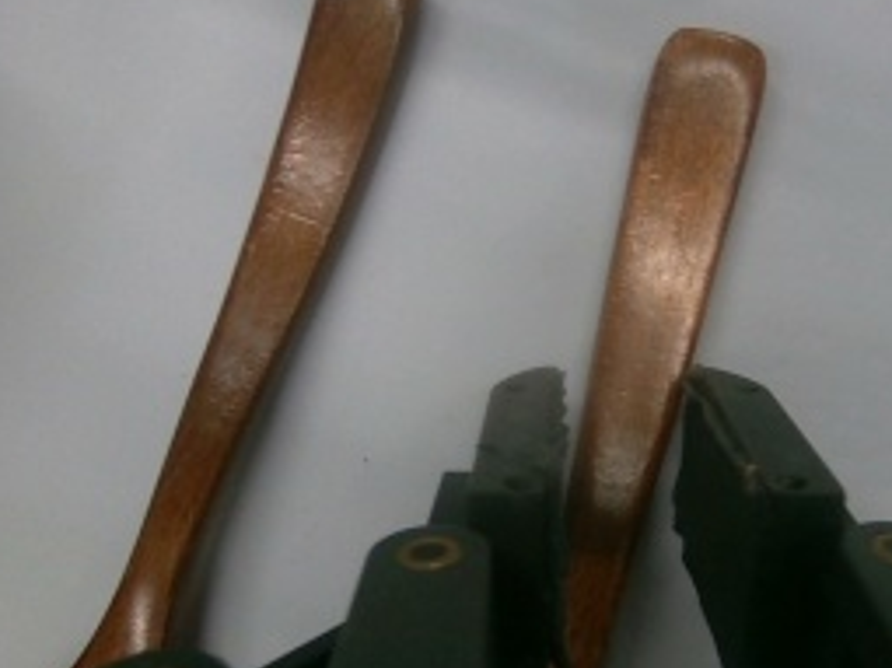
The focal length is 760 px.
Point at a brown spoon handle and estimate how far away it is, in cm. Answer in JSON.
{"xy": [708, 78], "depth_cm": 10.7}
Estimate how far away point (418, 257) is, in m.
0.118
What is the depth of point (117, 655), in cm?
11.7
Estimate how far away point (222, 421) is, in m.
0.115
